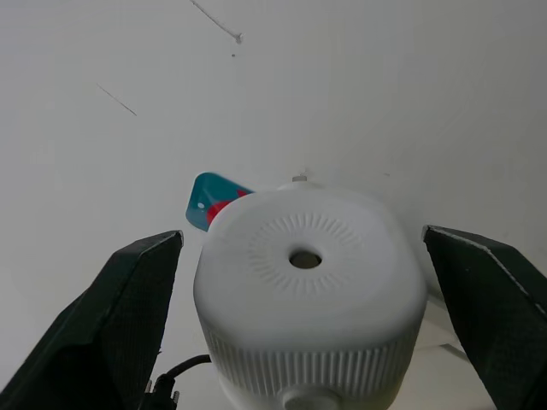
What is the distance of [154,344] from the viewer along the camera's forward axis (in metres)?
0.079

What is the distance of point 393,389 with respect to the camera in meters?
0.083

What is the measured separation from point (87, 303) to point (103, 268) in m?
0.010

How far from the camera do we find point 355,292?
75 millimetres

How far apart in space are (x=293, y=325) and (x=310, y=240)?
25 mm

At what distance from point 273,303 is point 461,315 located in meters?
0.047

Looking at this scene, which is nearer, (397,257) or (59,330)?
(59,330)

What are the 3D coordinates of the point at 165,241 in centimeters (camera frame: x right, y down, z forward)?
(-2.8, 1.0, 8.9)

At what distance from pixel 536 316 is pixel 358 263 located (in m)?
0.035

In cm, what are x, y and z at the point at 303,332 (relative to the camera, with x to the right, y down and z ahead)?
(0.7, 2.7, 7.1)

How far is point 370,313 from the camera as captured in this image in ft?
0.232

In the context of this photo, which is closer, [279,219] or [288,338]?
[288,338]

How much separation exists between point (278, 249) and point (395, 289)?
0.098ft

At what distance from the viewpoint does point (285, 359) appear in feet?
0.228

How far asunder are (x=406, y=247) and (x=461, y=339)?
0.026m

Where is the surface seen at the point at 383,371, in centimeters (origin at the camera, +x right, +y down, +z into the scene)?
(2.5, 3.8, 7.4)

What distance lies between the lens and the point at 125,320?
64 mm

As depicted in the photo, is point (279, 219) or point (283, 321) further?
point (279, 219)

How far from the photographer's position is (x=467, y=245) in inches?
3.10

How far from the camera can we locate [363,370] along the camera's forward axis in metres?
0.072

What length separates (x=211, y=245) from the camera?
3.46 inches
